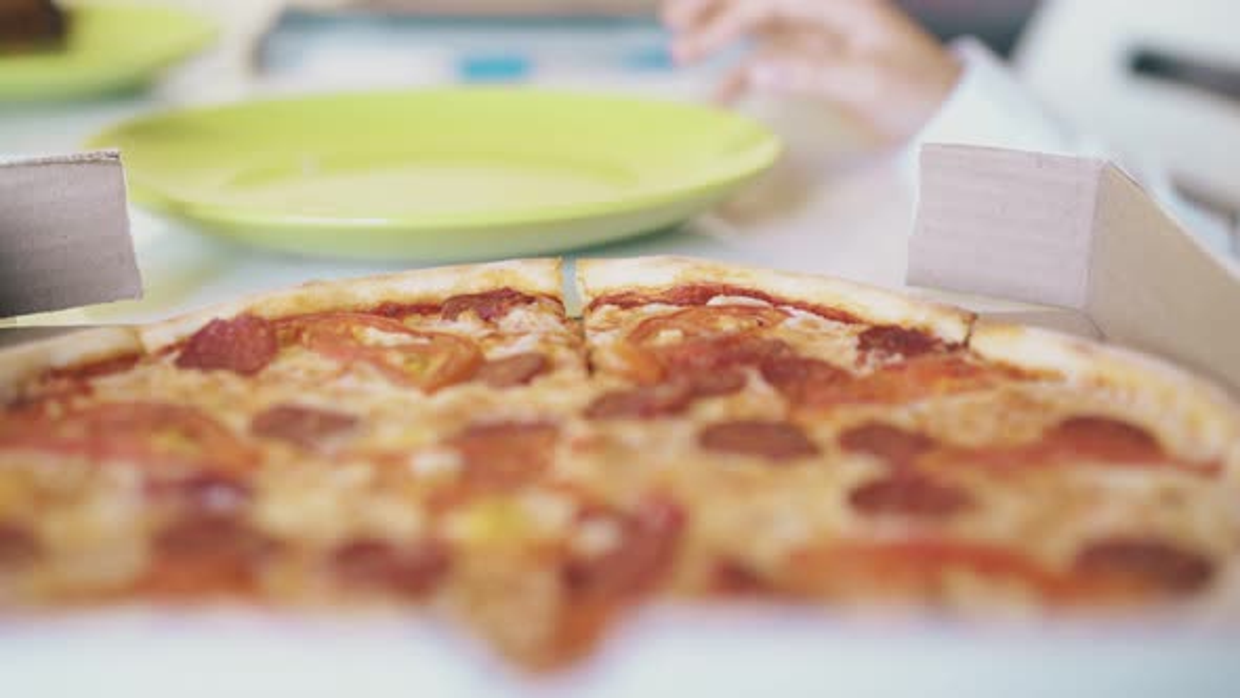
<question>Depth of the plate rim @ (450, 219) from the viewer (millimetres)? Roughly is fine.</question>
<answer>669 millimeters</answer>
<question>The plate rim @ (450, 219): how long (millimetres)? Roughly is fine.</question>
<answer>240 millimeters</answer>
